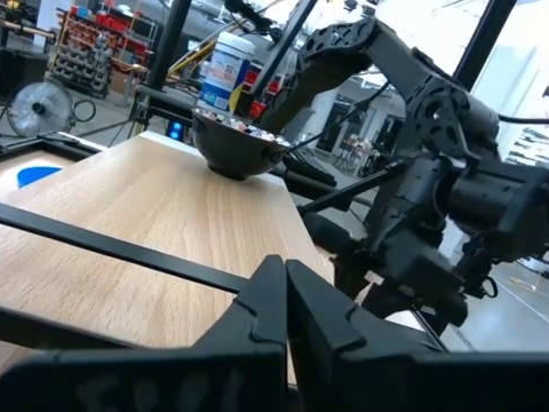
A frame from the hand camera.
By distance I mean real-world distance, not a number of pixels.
The distance of pixel <239, 39> from pixel <278, 337> is about 107 cm.
In the depth comparison of pixel <443, 383> and pixel <120, 341>, the closer one is pixel <443, 383>.
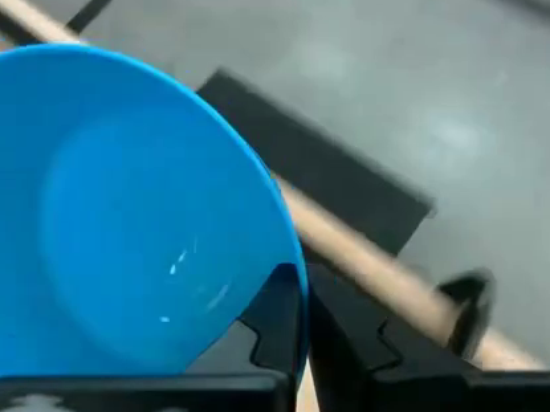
The distance of pixel <471, 347> from pixel <418, 135> is about 108 cm.
In the depth comparison of pixel <471, 347> and pixel <43, 195>, the closer one is pixel <43, 195>.
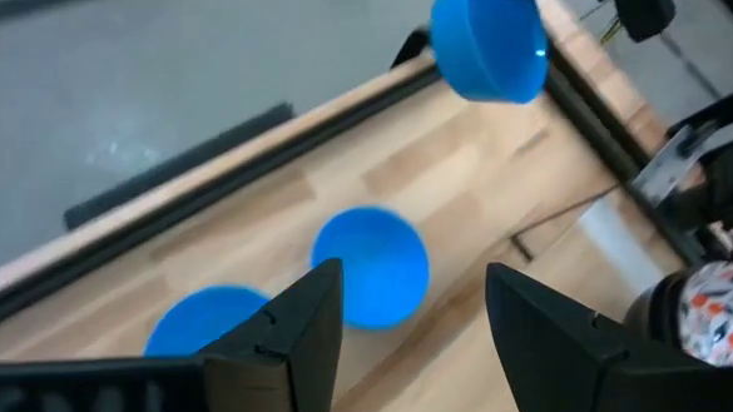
The distance of pixel <221, 318> from pixel <650, 157> is about 66 cm.
In the depth comparison of pixel <357, 277> and pixel <221, 318>, the closer one is pixel <221, 318>.
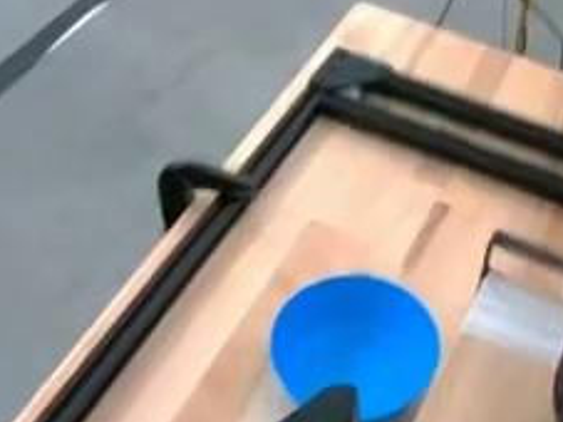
The distance of pixel <55, 381> from pixel <184, 130> is about 146 cm.
In the depth comparison of pixel <187, 93> and pixel <460, 120>, the closer one is pixel <460, 120>.
